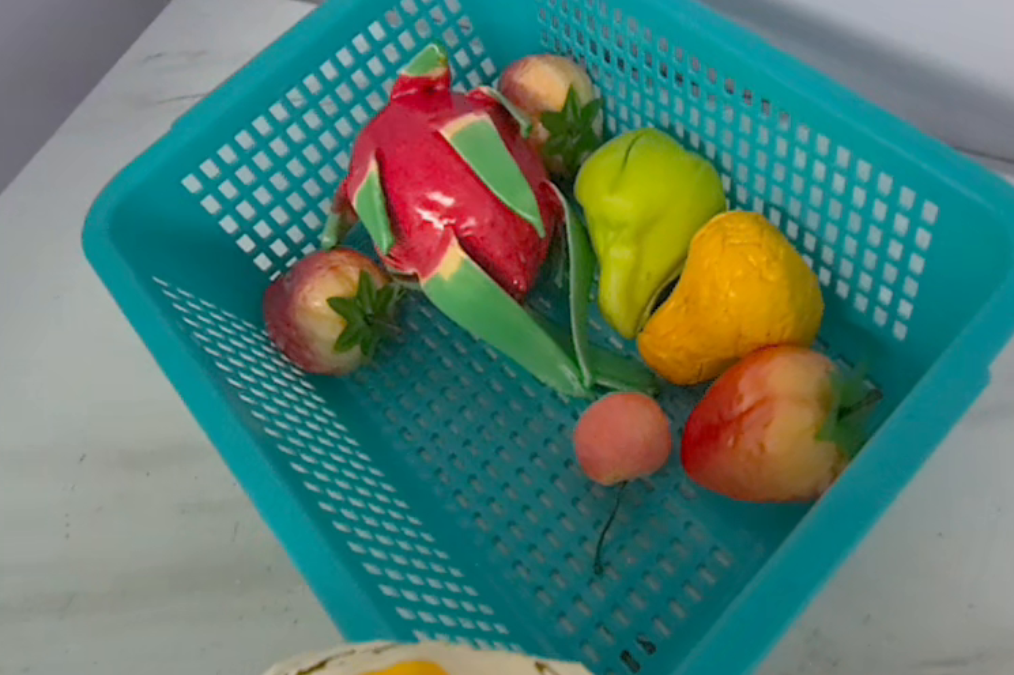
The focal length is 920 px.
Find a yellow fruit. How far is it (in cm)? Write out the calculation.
Pixel: (743, 305)
Edge pixels: (647, 321), (806, 264)
Size in the image = √((806 − 647)² + (321 − 264)²) = 169 px
Actual size ≈ 7.6 cm
Distance = focal length × actual size / size in the image = 920 × 7.6 / 169 = 41.4 cm
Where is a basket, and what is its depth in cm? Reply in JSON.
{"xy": [417, 486], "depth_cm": 42.4}
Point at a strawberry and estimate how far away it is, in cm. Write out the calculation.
Pixel: (780, 418)
Edge pixels: (736, 498), (820, 353)
Size in the image = √((820 − 736)² + (498 − 353)²) = 168 px
Actual size ≈ 6.4 cm
Distance = focal length × actual size / size in the image = 920 × 6.4 / 168 = 35.0 cm
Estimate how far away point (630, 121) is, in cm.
48.1
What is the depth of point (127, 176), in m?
0.427
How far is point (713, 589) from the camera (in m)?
0.379
